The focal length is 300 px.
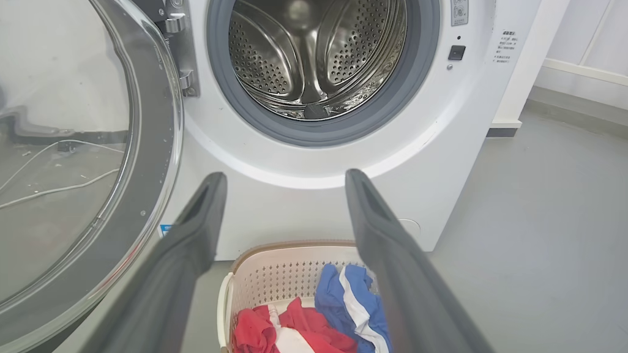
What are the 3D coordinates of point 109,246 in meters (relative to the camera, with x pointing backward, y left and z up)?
(-0.309, 0.216, -0.075)

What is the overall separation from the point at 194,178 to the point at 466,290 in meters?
0.617

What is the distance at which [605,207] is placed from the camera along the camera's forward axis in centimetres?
95.3

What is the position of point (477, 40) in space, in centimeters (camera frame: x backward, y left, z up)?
(-45.0, -24.5, 20.5)

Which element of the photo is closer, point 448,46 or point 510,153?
point 448,46

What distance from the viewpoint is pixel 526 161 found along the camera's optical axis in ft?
3.755

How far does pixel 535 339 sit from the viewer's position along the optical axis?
0.607 meters

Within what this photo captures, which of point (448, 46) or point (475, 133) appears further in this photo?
point (475, 133)

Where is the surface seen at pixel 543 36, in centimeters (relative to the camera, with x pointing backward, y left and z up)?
(-105.3, -81.4, 49.8)

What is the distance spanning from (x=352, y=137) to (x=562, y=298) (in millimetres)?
615

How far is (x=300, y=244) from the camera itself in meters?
0.565

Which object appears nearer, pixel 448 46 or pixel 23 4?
pixel 23 4

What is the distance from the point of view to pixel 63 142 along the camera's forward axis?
0.860ft

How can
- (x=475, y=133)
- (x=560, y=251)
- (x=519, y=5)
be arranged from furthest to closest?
(x=560, y=251) → (x=475, y=133) → (x=519, y=5)

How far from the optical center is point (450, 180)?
1.951ft

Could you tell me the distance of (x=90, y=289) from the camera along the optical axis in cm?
27.3

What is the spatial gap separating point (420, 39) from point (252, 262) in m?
0.457

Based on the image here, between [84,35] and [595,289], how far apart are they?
41.13 inches

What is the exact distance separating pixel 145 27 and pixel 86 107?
115mm

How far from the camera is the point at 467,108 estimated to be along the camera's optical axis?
0.501m

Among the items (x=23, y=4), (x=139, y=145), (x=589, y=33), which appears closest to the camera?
(x=23, y=4)

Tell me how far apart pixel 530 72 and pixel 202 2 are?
123.4 cm

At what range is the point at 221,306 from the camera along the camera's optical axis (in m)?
0.423
